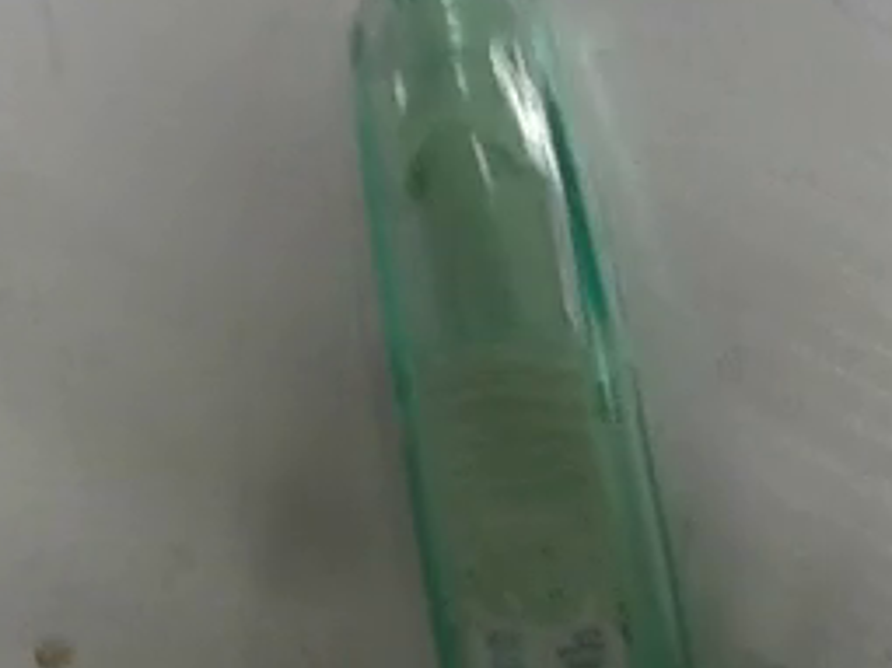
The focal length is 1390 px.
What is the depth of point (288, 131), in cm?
14.9
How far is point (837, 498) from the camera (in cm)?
14.6
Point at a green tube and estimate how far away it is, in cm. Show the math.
Position in the image: (557, 624)
Endpoints: (398, 389), (624, 344)
Apparent size = √((624 − 398)² + (389 − 344)²) = 230 px
True size ≈ 2.4 cm
Depth = focal length × true size / apparent size = 1390 × 2.4 / 230 = 14.5 cm
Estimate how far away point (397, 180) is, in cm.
14.1
